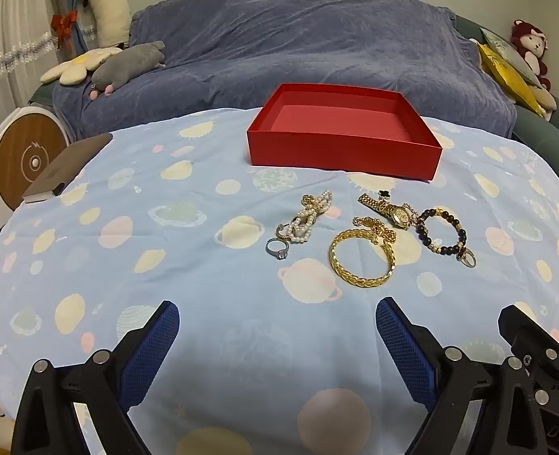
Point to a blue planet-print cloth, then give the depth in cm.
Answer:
(157, 253), 21.7 cm

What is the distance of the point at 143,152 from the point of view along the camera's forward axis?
14.67 inches

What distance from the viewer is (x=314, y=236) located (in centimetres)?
23.0

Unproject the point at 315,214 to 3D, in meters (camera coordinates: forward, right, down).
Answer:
(0.239, 0.035, -0.012)

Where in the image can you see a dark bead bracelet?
(442, 231)

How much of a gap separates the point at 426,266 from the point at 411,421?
13.5 cm

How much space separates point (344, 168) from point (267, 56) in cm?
95.0

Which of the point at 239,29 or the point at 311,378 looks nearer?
the point at 311,378

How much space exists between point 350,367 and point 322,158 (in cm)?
23.4

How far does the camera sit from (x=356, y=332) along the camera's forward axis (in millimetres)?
161

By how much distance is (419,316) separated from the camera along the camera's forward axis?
165 mm

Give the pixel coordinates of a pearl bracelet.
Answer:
[311,215]

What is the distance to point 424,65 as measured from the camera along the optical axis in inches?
34.22

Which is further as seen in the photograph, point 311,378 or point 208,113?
point 208,113

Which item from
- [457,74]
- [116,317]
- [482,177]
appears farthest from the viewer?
[457,74]

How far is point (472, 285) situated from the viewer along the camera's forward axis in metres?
0.177

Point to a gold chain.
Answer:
(375,227)

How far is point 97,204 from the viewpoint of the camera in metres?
0.282

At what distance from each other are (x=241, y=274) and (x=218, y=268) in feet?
0.070

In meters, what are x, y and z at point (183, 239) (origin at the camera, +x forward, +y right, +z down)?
(0.230, -0.093, 0.011)

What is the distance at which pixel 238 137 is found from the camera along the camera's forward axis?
14.77 inches

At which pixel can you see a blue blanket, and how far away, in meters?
(298, 50), 0.965 meters

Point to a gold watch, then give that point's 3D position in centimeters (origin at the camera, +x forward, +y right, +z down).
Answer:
[390, 211], at (23.8, 11.2, -1.7)
